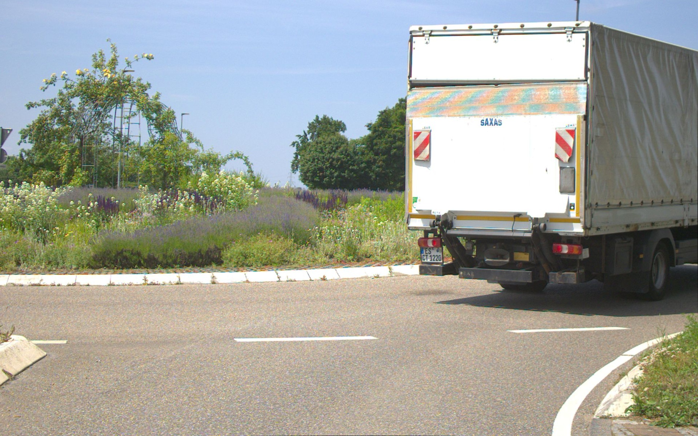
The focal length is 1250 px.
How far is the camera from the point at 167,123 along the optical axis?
2863 centimetres

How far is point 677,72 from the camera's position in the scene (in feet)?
56.4

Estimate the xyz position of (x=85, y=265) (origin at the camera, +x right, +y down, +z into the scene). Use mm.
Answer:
(-4114, 818, 19596)

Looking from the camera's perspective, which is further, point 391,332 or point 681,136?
point 681,136

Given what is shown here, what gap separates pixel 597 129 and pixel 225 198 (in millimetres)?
10809

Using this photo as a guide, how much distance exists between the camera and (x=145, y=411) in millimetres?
8559

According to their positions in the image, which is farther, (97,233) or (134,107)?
(134,107)

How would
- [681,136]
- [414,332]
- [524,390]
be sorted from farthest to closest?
[681,136], [414,332], [524,390]

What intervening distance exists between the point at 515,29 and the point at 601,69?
121 cm

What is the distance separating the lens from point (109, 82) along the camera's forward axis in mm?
29461

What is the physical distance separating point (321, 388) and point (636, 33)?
8145mm

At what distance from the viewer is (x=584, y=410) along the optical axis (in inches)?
354

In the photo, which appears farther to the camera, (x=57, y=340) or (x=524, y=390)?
(x=57, y=340)

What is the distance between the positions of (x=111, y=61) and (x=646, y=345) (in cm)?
1921

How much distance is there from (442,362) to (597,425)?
300 centimetres

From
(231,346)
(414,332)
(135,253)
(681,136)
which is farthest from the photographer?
(135,253)

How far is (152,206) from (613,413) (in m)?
15.7

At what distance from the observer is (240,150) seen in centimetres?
2853

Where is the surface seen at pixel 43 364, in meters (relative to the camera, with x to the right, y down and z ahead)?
(-2.59, 1.28, 10.66)

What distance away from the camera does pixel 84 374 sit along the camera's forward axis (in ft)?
33.4

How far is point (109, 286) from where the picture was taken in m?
18.5

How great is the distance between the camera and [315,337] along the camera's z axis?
13.0 m

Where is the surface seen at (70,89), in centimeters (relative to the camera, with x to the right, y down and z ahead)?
(-661, -296, 2981)
